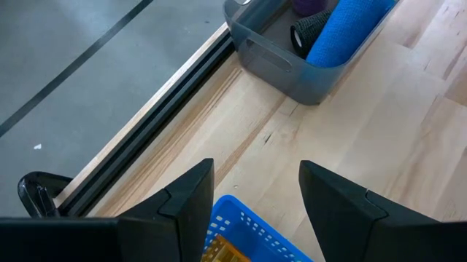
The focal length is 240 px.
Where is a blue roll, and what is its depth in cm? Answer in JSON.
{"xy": [343, 30], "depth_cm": 23.3}
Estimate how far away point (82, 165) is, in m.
1.234
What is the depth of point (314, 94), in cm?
25.1
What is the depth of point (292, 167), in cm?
25.1
